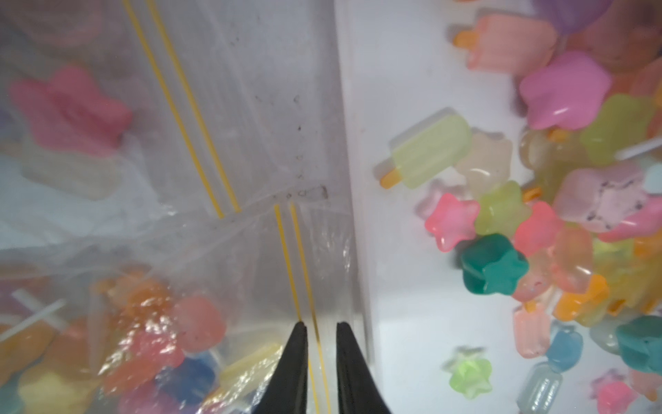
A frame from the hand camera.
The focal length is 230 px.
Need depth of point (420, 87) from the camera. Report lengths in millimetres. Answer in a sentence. Relative to the camera, point (420, 87) sits at a depth of 79 mm.
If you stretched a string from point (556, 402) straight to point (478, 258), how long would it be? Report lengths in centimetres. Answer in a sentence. As the crow flies, point (556, 402) to point (478, 258) is 12.0 cm.
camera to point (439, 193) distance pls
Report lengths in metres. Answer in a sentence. Point (439, 193) is at a depth of 0.090 m.
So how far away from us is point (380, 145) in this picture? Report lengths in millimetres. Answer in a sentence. The z-distance from the camera to point (380, 145) is 83 mm.
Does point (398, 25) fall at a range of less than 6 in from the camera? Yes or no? yes
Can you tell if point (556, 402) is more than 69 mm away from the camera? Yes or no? yes
